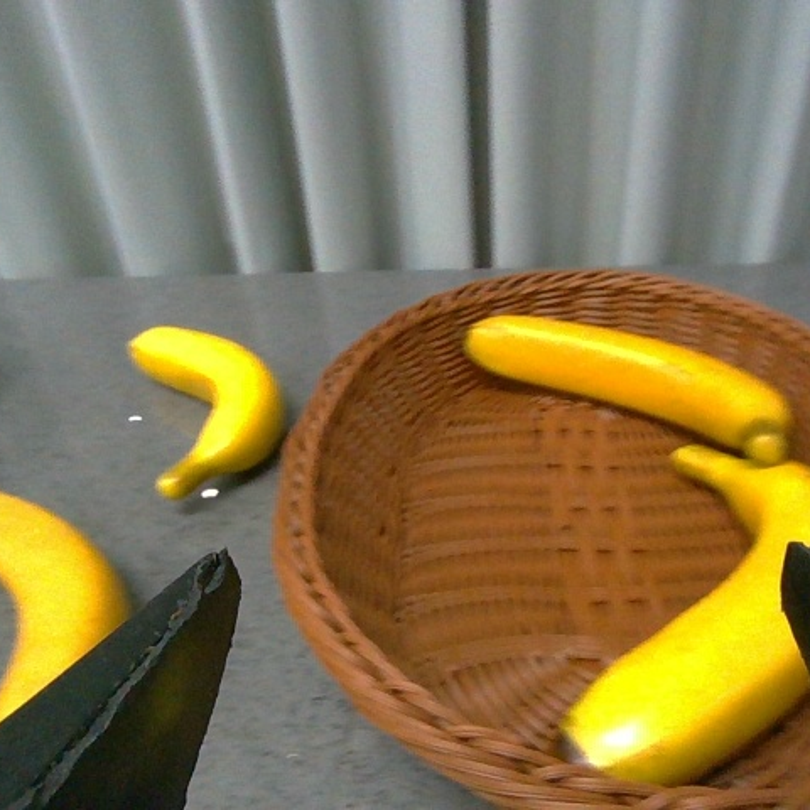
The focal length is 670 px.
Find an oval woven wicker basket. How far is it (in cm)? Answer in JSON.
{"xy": [485, 532], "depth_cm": 30.9}
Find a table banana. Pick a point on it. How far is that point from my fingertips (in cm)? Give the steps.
Where the fingertips would meet: at (487, 564), depth ≈ 10.0 cm
Table banana: at (675, 383), depth ≈ 34.4 cm
Forward = object depth - fingertip depth = 34.4 - 10.0 = 24.4 cm
Right of the fingertips ≈ 11.6 cm
Down from the fingertips ≈ -3.7 cm
Straight-line distance = √(forward² + right² + down²) = √(24.4² + 11.6² + (-3.7)²) = 27.3 cm
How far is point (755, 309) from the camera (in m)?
0.364
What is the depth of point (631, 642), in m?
0.254
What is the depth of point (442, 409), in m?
0.388
